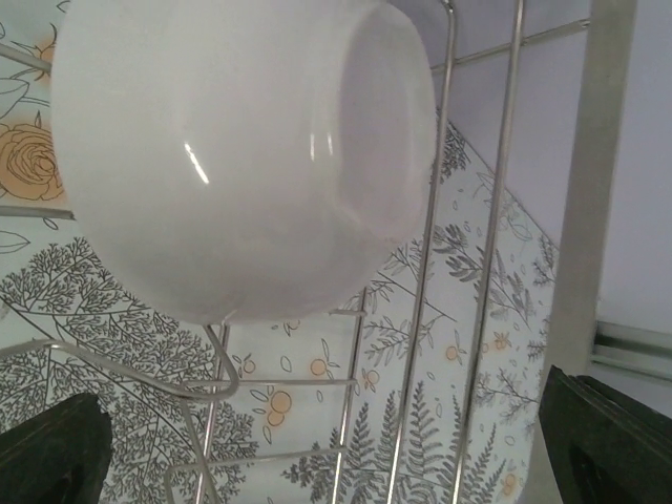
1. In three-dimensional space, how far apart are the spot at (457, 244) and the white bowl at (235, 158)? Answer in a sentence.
A string stretched from the spot at (457, 244) to the white bowl at (235, 158) would measure 7.8 inches.
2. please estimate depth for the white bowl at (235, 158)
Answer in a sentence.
The camera is separated from the white bowl at (235, 158) by 3.4 inches.
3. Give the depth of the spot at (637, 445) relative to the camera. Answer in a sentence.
Along the camera's viewing axis, the spot at (637, 445) is 2.7 inches out.
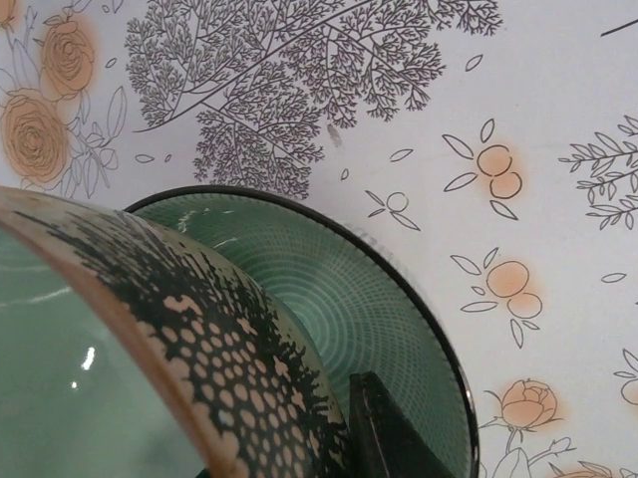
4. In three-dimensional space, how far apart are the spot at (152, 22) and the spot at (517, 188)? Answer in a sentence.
A string stretched from the spot at (152, 22) to the spot at (517, 188) would measure 5.4 inches.
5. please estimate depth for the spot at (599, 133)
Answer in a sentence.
The camera is separated from the spot at (599, 133) by 4.6 inches.
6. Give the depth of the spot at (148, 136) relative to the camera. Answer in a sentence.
Along the camera's viewing axis, the spot at (148, 136) is 6.5 inches out.
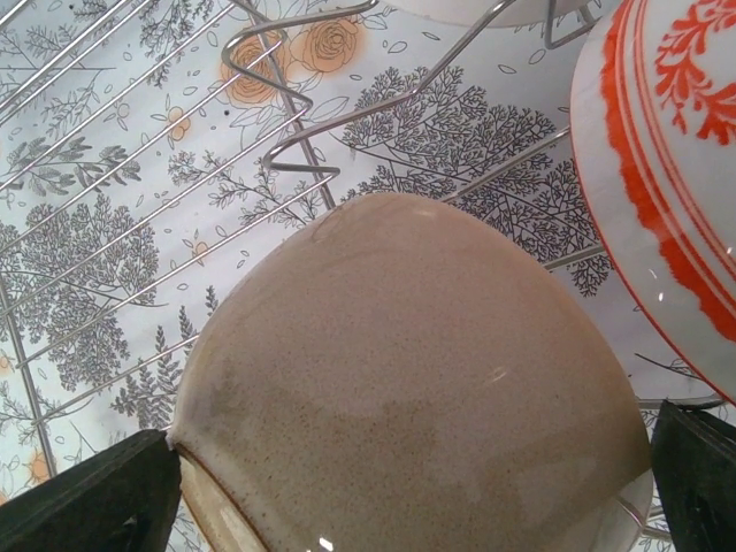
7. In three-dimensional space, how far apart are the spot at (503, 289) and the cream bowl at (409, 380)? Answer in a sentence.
A string stretched from the spot at (503, 289) to the cream bowl at (409, 380) would measure 1.0 inches.
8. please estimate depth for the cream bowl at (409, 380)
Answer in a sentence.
The camera is separated from the cream bowl at (409, 380) by 3.4 inches.
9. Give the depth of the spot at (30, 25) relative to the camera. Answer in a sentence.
Along the camera's viewing axis, the spot at (30, 25) is 12.1 inches out.
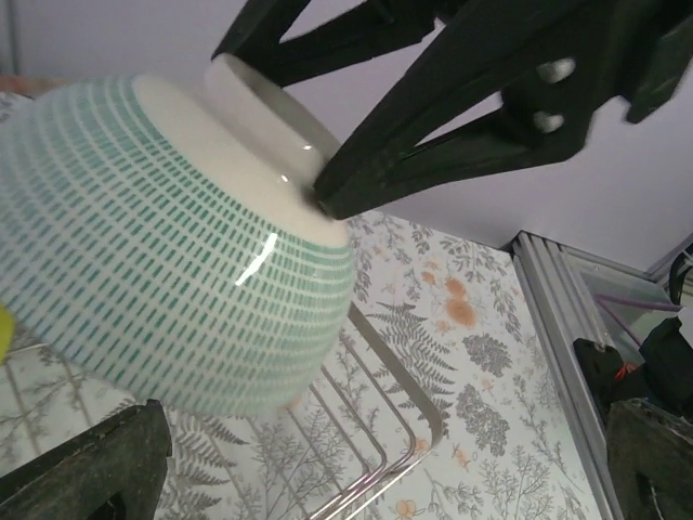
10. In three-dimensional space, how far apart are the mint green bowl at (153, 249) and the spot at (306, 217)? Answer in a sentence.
A string stretched from the mint green bowl at (153, 249) to the spot at (306, 217) would measure 1.5 inches.
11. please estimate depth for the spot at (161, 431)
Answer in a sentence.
The camera is separated from the spot at (161, 431) by 3.8 inches.
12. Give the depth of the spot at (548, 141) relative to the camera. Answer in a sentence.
Along the camera's viewing axis, the spot at (548, 141) is 5.0 inches out.
